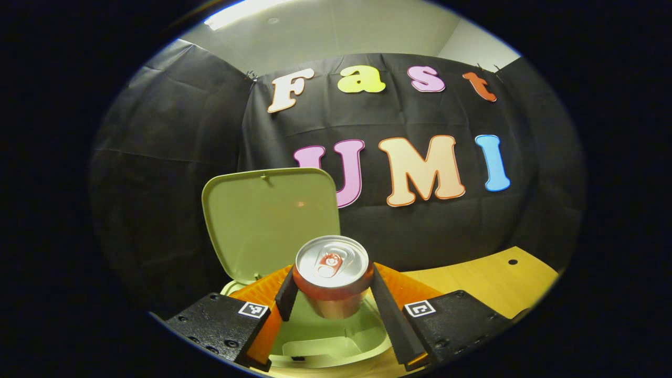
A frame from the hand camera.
Query: Pixel x=408, y=263 is how far from the camera?
Result: About 0.612 meters
Query: Pixel x=412, y=113: less than 0.4 meters from camera? Answer yes or no.
Result: No
Query: Tell me which of pixel x=361, y=74 and pixel x=286, y=238 sits nearer to the lens.
Result: Pixel x=286, y=238
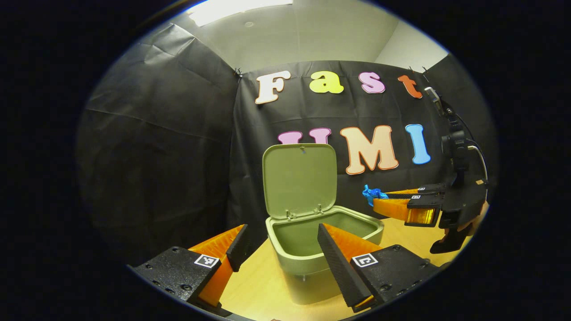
Query: Pixel x=276, y=159 is how far from the camera?
Result: About 0.324 meters
Query: Pixel x=387, y=181: less than 0.38 meters from camera? Answer yes or no.
Result: No
Query: Tell me which of pixel x=200, y=201 and pixel x=223, y=87 sits nearer to the lens.
Result: Pixel x=200, y=201
